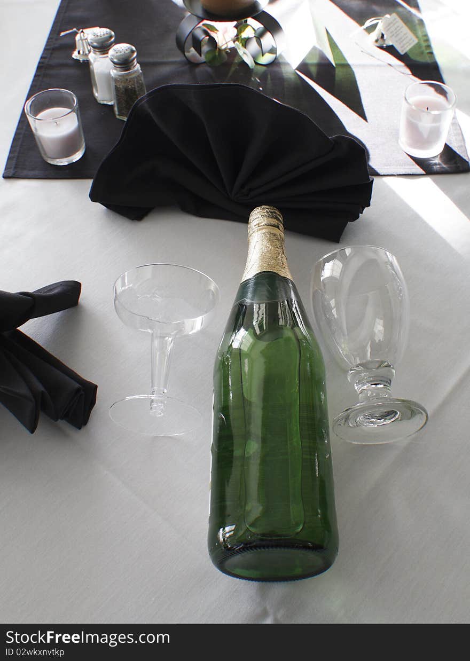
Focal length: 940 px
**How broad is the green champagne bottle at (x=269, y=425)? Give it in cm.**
8 cm

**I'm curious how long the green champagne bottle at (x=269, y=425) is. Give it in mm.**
275 mm

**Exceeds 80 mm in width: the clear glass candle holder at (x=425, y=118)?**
no

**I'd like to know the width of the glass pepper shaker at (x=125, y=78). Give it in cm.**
3 cm

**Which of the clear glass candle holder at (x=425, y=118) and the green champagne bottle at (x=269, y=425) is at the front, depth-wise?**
the green champagne bottle

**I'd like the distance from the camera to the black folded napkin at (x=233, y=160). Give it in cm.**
89 cm

